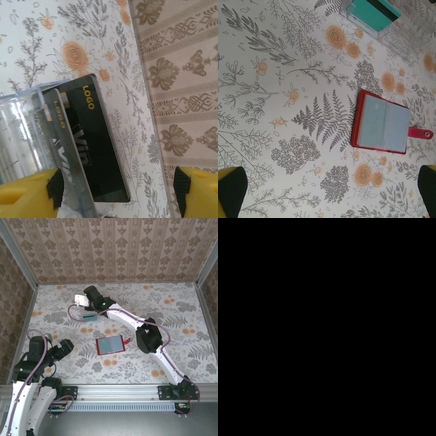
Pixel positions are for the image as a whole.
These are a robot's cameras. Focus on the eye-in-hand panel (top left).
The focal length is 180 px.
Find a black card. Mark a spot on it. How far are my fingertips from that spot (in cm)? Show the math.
Where the fingertips would meet: at (119, 175), depth ≈ 9.3 cm
Black card: at (99, 150), depth ≈ 12.3 cm
Forward = object depth − fingertip depth = 12.3 − 9.3 = 3.0 cm
Right of the fingertips ≈ -1.3 cm
Down from the fingertips ≈ -0.7 cm
Total distance = √(forward² + right² + down²) = √(3.0² + (-1.3)² + (-0.7)²) = 3.3 cm
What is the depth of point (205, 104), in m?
0.33
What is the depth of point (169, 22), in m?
0.35
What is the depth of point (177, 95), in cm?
36.0
